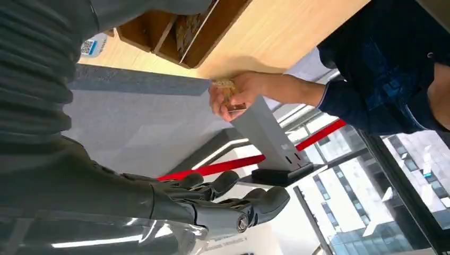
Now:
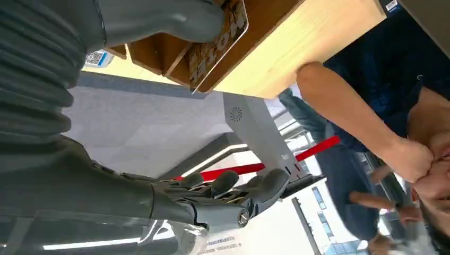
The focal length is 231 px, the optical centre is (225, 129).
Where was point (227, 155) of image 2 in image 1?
[227, 151]
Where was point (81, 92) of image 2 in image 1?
[79, 95]
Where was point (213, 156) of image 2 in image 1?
[213, 154]
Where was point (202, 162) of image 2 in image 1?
[203, 160]
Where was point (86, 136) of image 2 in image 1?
[86, 139]
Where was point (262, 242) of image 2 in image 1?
[268, 235]
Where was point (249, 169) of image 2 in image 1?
[250, 161]
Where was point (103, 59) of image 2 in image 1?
[94, 48]
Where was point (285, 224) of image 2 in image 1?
[289, 216]
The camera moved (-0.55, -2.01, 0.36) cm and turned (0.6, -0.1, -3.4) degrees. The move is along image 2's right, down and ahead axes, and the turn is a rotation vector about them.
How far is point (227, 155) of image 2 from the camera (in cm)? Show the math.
Match in image 1: (227, 151)
Lens distortion: small
Without the rotation = (227, 151) rotated by (-0.6, 0.1, 3.4) degrees = (226, 154)
Shift in x = 226 - 227 = -1 px, too small to triangulate
Depth by eye ~ 355.5 cm
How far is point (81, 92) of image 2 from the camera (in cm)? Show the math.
Match in image 1: (79, 95)
Lens distortion: small
Without the rotation = (79, 95) rotated by (-0.6, 0.1, 3.4) degrees = (82, 89)
Shift in y = 89 - 92 = -3 px, too small to triangulate
Depth by eye ~ 149.8 cm
